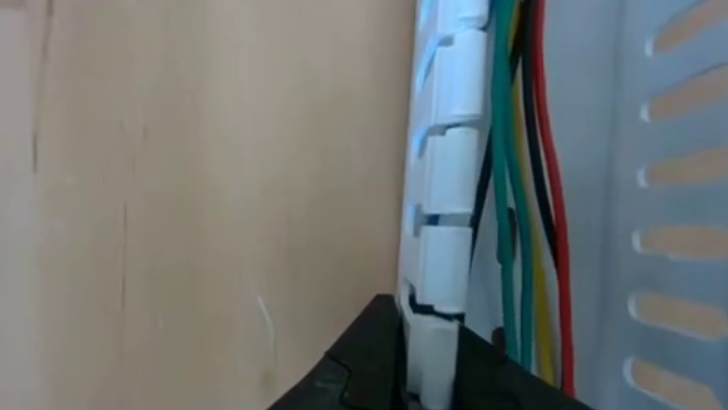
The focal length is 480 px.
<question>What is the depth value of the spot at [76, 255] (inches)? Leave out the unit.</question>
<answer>4.4</answer>
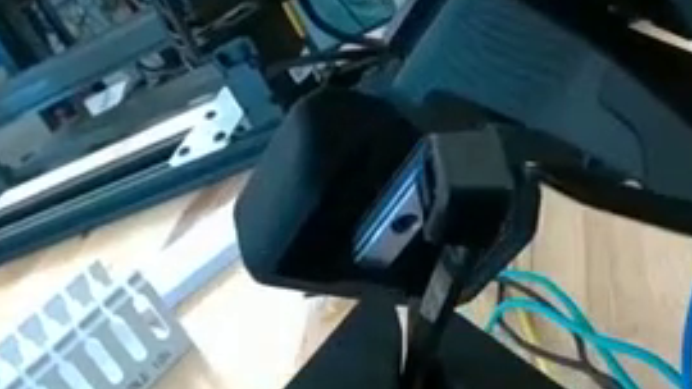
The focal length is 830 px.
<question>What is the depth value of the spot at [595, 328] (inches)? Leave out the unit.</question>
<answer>10.7</answer>
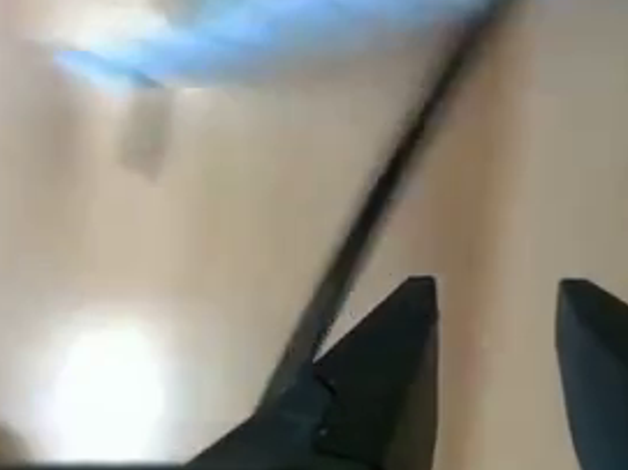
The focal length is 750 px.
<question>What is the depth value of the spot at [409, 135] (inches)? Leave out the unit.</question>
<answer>7.4</answer>
